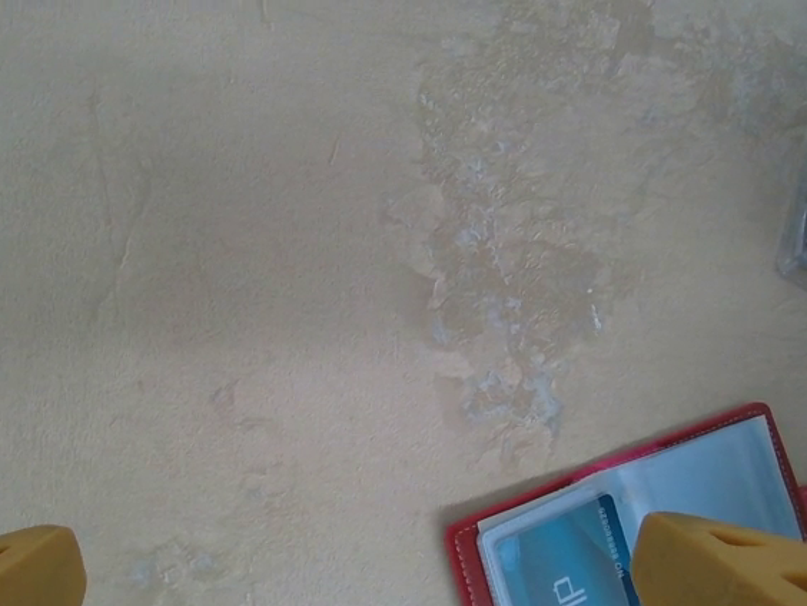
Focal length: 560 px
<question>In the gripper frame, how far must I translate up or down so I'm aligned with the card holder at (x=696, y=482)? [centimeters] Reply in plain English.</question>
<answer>You'd move 8.0 centimetres down.</answer>
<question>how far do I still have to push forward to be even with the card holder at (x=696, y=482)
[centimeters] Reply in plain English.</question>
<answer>Looks like 11.0 centimetres.</answer>
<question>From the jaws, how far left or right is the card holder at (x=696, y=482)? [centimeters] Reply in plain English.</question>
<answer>My estimate is 14.2 centimetres right.</answer>
